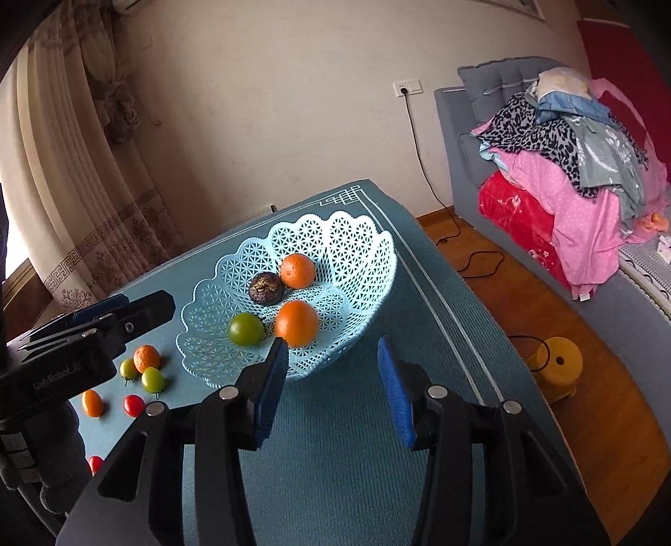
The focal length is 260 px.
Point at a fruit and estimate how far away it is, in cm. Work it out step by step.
Position in the image: (297, 323)
Opposite edges: (280, 308), (314, 338)
Size in the image = √((314 - 280)² + (338 - 308)²) = 45 px
Physical size ≈ 3.8 cm
Distance = focal length · physical size / size in the image = 260 · 3.8 / 45 = 22.0 cm
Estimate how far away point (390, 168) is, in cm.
142.2
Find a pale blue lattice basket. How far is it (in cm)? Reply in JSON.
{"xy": [355, 258], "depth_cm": 26.7}
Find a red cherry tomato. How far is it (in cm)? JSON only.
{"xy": [133, 404], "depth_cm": 19.8}
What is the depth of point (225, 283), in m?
0.287
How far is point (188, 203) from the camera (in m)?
1.297
